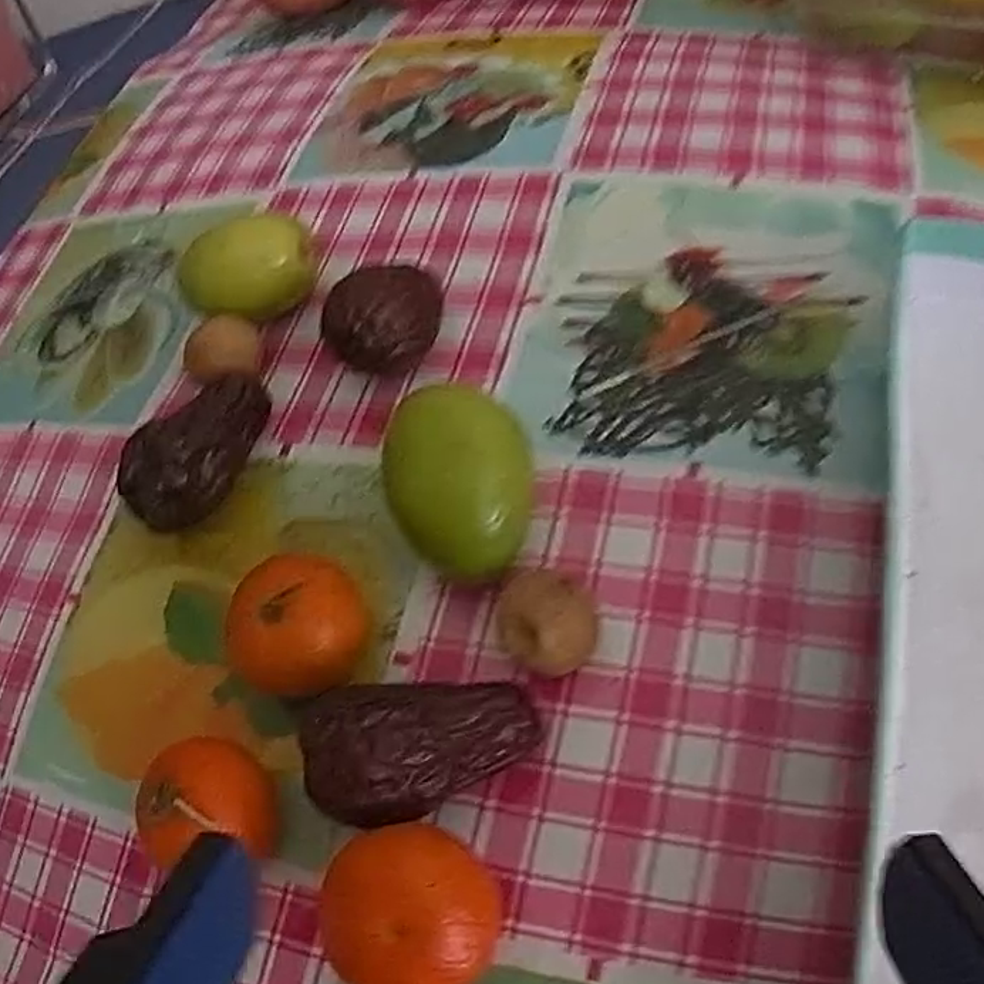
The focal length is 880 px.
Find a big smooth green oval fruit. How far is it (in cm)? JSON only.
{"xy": [460, 461], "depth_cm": 20.9}
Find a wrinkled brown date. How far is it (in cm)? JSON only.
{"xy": [182, 461], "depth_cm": 22.9}
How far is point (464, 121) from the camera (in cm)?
31.6
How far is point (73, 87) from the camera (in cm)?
43.8
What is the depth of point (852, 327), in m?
0.247
